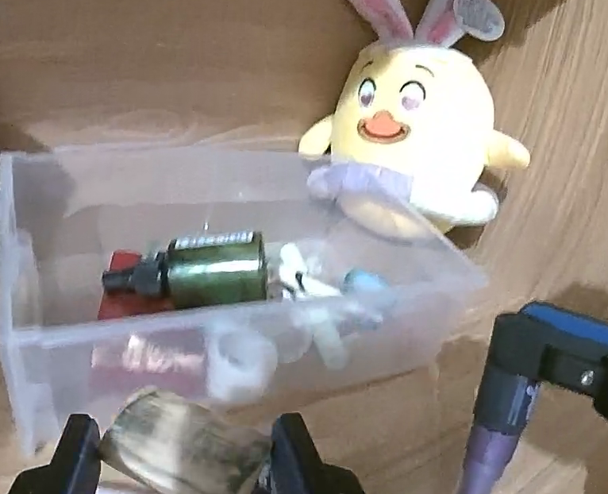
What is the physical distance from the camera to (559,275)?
407 millimetres

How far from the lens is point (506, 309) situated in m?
0.411

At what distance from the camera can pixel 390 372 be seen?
0.962 ft

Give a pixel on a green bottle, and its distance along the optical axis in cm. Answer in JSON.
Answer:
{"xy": [215, 267], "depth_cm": 25.3}

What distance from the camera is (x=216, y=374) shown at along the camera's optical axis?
212 mm

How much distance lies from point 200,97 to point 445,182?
21.4 cm

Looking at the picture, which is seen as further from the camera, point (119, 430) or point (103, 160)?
point (103, 160)

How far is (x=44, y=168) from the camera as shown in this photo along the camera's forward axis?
0.863 feet

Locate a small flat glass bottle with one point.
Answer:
(182, 463)

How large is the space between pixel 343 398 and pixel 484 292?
213 mm

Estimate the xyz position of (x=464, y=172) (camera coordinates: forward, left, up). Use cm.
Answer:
(38.5, -13.4, 6.2)

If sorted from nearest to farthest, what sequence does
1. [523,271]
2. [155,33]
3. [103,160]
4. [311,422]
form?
[311,422], [103,160], [155,33], [523,271]

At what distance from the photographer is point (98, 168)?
28.2 cm

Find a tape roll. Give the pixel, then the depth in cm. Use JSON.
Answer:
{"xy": [238, 360], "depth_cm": 21.3}

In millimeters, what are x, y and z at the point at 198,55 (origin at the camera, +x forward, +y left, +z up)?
(378, 80, 161)

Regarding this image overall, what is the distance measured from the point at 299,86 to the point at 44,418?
372 mm

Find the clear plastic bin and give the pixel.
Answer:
[28,299]

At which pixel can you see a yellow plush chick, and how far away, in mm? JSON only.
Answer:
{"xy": [413, 157], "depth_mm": 379}

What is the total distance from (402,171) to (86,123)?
0.252 meters

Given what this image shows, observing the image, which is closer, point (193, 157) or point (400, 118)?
point (193, 157)

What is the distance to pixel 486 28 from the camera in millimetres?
404

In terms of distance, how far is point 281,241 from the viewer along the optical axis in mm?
394
